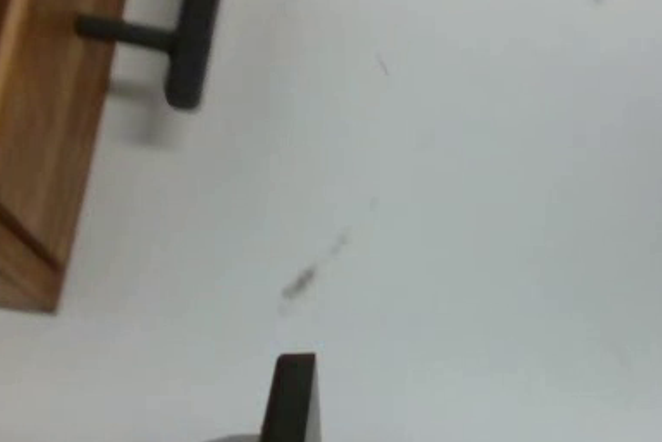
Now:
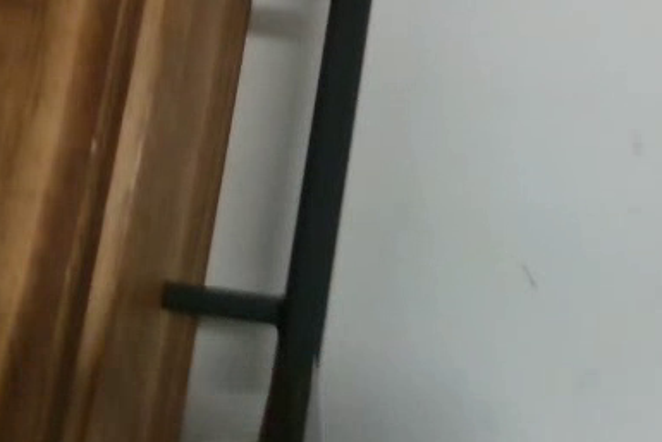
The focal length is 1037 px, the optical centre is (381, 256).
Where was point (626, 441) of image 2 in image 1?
[455, 188]
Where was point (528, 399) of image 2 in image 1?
[378, 157]
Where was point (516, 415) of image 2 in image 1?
[368, 169]
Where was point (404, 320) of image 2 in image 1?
[279, 96]
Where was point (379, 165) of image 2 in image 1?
out of view
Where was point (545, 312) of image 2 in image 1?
[394, 91]
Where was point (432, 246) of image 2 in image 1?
[304, 41]
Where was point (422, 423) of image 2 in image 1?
[291, 175]
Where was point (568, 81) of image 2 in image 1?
out of view
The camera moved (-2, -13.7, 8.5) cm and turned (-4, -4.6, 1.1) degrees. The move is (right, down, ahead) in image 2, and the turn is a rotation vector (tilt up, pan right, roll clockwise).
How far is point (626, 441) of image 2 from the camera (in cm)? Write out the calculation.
Same point in image 1: (455, 188)
Lens distortion: small
Without the rotation = (455, 188) rotated by (4, 4.6, -1.1) degrees = (538, 112)
Disparity in y = 112 - 441 = -329 px
Pixels from centre = 112 - 256 = -144 px
Depth = (focal length * move down - pixels from centre * move ahead) / disparity = (1037 * (-13.7) - (-144) * 8.5) / (-329) = (-14206.9 - (-1224)) / (-329) = -12982.9 / (-329) = 39.5 cm
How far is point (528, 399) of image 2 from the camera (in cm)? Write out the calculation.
Same point in image 1: (378, 157)
Lens distortion: small
Without the rotation = (378, 157) rotated by (4, 4.6, -1.1) degrees = (459, 82)
Disparity in y = 82 - 399 = -317 px
Pixels from centre = 82 - 256 = -174 px
Depth = (focal length * move down - pixels from centre * move ahead) / disparity = (1037 * (-13.7) - (-174) * 8.5) / (-317) = (-14206.9 - (-1479)) / (-317) = -12727.9 / (-317) = 40.2 cm
